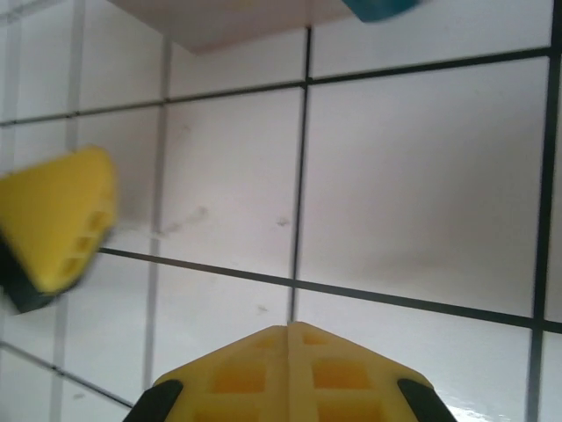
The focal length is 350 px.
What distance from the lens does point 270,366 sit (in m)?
0.069

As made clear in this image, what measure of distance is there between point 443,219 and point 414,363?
0.062m

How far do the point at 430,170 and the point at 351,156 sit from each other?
0.115ft

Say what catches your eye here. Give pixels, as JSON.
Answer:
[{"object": "padlock", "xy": [379, 9]}]

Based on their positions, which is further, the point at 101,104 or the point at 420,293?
the point at 101,104

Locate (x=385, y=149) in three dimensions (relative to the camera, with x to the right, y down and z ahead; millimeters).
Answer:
(46, -29, 153)

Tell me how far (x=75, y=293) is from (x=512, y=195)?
11.12 inches

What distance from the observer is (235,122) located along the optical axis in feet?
0.630

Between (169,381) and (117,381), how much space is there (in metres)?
0.211

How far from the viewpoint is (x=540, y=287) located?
12.5 cm

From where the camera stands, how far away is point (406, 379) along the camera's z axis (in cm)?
6.2

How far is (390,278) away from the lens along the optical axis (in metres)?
0.151

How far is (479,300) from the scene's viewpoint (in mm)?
134

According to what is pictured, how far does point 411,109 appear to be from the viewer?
148 mm

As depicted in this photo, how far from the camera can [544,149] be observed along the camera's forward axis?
4.94 inches

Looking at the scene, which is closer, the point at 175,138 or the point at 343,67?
the point at 343,67

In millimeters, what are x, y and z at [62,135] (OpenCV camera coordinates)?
(-173, -63, 273)
